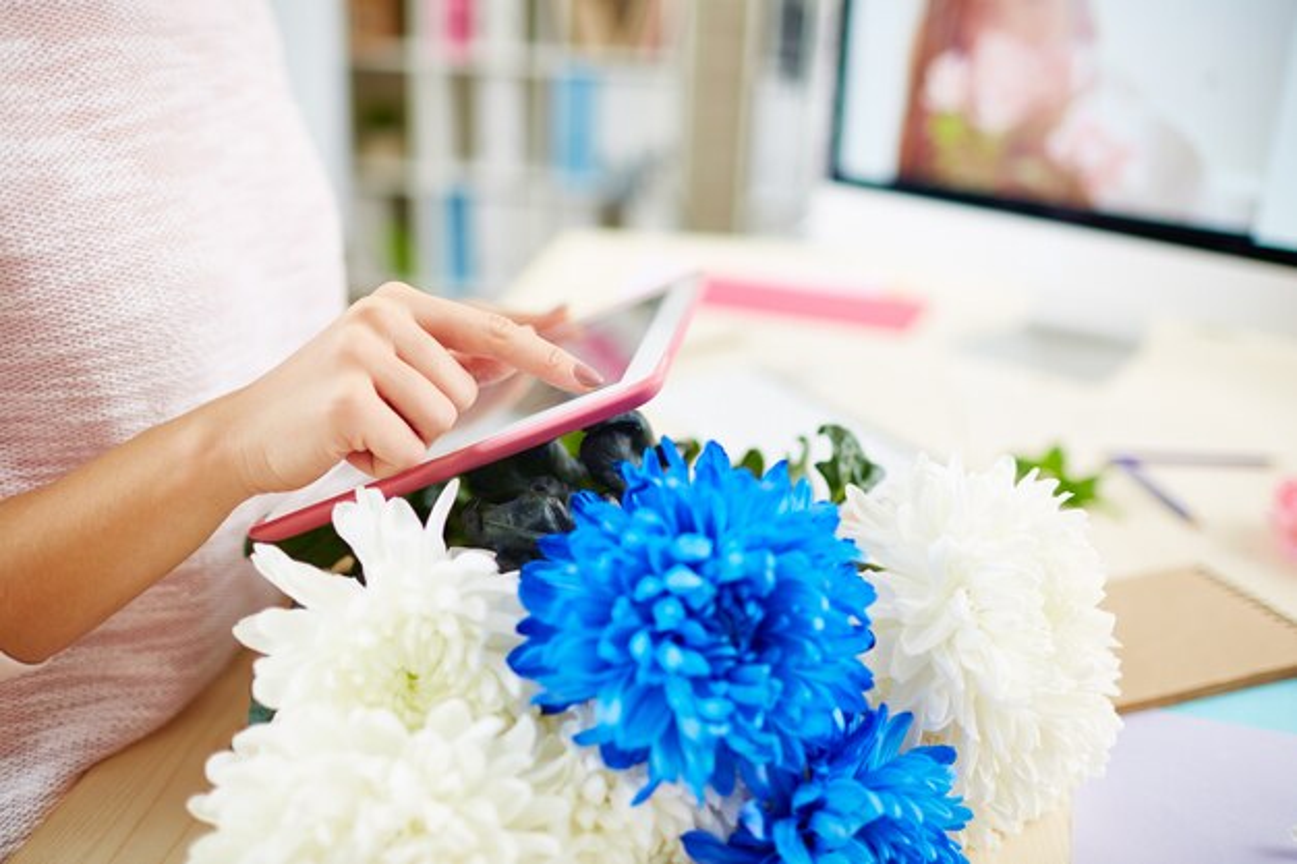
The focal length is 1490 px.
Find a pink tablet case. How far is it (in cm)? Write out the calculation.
Position in the image: (485, 448)
Edge pixels: (253, 539), (684, 332)
Size in the image = √((684 - 253)² + (539 - 332)²) = 478 px
Physical size ≈ 20.1 cm
Distance = focal length · physical size / size in the image = 1490 · 20.1 / 478 = 62.7 cm
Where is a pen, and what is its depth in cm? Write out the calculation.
Position in the image: (1194, 458)
Edge pixels: (1113, 456), (1271, 461)
Size in the image = √((1271 - 1113)² + (461 - 456)²) = 158 px
Physical size ≈ 10.2 cm
Distance = focal length · physical size / size in the image = 1490 · 10.2 / 158 = 96.2 cm
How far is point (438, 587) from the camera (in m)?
0.58
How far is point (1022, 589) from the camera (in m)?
0.60
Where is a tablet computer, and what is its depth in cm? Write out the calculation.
Position in the image: (523, 409)
Edge pixels: (262, 541), (697, 301)
Size in the image = √((697 - 262)² + (541 - 301)²) = 497 px
Physical size ≈ 22.1 cm
Distance = focal length · physical size / size in the image = 1490 · 22.1 / 497 = 66.3 cm
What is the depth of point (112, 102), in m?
0.69
